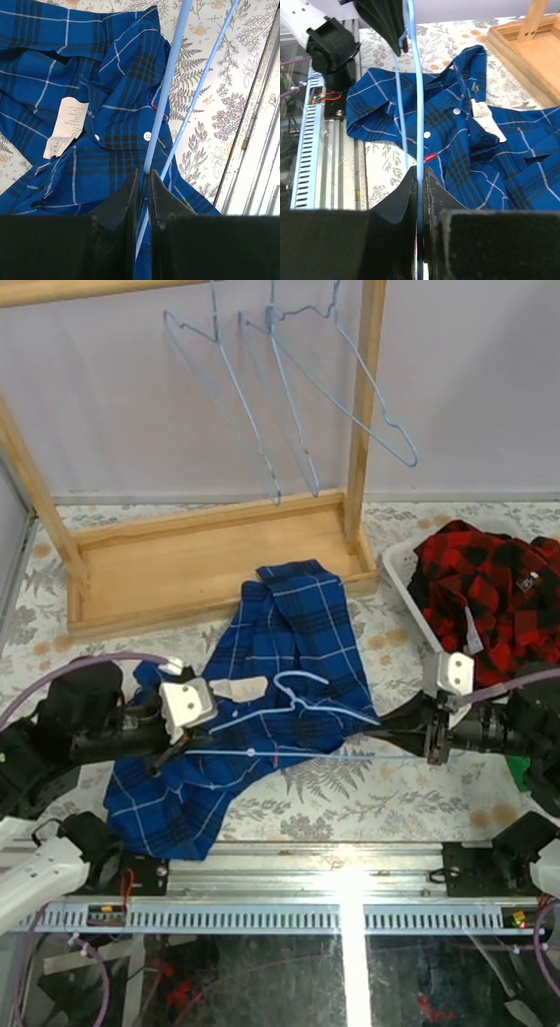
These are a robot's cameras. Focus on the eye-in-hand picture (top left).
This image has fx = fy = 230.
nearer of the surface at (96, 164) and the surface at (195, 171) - The surface at (96, 164)
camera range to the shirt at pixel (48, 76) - 0.353 metres
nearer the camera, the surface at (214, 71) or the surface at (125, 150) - The surface at (125, 150)
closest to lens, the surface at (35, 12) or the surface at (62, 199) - The surface at (62, 199)
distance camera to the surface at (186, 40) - 0.380 metres
